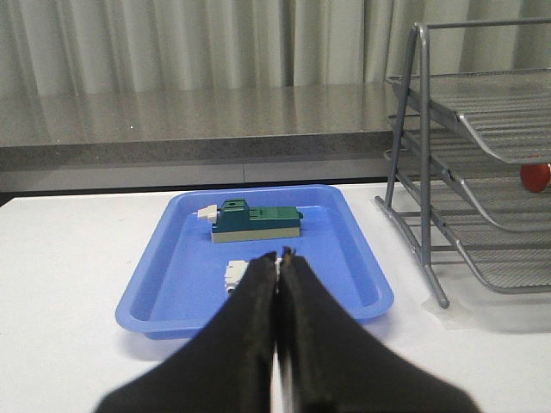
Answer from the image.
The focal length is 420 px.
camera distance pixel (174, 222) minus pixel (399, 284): 12.5cm
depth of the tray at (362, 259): 46.6cm
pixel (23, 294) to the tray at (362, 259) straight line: 38.4cm
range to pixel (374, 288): 41.8cm
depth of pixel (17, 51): 120.5cm
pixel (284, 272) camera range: 11.0cm
